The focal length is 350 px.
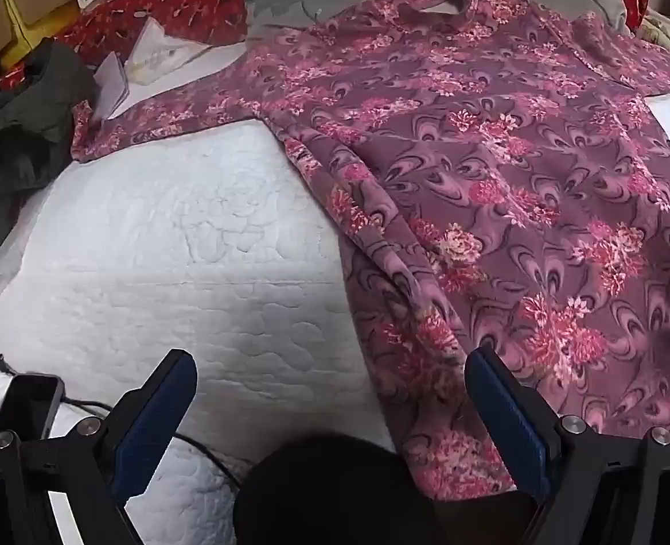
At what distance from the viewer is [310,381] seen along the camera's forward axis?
0.946 ft

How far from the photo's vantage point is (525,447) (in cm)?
7.1

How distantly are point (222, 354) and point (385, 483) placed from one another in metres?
0.179

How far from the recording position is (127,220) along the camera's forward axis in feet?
1.223

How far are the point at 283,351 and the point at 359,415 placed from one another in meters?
0.085

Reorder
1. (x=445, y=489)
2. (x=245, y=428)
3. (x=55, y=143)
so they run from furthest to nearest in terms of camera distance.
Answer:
(x=55, y=143), (x=245, y=428), (x=445, y=489)

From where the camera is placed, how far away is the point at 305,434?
0.297 metres

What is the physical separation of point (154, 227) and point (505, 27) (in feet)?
1.915

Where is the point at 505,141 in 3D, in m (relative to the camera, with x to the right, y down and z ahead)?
(0.184, -0.137, 0.330)

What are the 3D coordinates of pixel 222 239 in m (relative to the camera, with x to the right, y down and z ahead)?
(-0.112, -0.032, 0.339)

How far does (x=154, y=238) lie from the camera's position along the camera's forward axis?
1.161 feet

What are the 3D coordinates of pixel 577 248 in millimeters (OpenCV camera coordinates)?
(211, -17, 255)

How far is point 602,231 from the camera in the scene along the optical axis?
252 mm

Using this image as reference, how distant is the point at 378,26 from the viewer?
46.8 centimetres

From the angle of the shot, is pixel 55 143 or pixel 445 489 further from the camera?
pixel 55 143

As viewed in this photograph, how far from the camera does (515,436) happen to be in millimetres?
77

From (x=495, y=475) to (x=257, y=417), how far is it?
21.0cm

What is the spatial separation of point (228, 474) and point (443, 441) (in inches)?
9.34

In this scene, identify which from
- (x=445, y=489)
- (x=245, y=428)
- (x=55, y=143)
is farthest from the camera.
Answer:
(x=55, y=143)

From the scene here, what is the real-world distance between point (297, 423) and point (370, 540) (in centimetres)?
13.1

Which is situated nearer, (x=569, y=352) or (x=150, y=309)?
(x=569, y=352)

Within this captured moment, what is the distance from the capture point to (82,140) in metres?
0.481

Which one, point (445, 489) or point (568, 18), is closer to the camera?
point (445, 489)
